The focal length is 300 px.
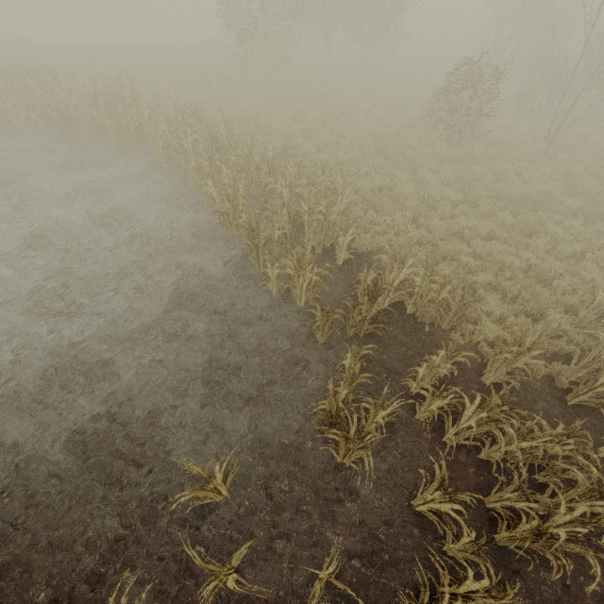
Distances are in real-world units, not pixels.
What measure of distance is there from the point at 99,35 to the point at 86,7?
17.1 meters

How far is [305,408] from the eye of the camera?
5910mm

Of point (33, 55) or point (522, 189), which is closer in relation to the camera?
point (522, 189)

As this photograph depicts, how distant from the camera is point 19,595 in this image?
4.09 metres

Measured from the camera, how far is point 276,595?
4.19 m

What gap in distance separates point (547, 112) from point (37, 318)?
2403 centimetres

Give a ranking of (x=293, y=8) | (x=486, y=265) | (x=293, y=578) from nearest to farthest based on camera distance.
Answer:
1. (x=293, y=578)
2. (x=486, y=265)
3. (x=293, y=8)

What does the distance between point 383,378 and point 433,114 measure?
1394 centimetres

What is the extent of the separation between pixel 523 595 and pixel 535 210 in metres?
11.1

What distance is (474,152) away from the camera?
1269cm

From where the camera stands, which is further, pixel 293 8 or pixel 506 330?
pixel 293 8

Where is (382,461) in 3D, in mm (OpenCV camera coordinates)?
(1431, 2820, 5355)

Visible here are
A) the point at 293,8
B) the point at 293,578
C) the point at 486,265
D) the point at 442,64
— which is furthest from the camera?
the point at 442,64

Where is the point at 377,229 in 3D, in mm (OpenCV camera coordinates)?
(2345, -2228, 9320)

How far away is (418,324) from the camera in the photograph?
732 cm

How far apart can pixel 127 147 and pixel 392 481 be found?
14.3 meters

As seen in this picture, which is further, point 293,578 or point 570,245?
point 570,245

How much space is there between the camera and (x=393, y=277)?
6.80m

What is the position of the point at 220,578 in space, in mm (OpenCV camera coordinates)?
(-898, 3045, 3320)

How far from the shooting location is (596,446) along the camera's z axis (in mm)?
5676

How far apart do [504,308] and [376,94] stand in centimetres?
1547

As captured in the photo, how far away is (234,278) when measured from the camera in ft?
26.5

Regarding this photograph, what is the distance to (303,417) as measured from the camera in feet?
19.0
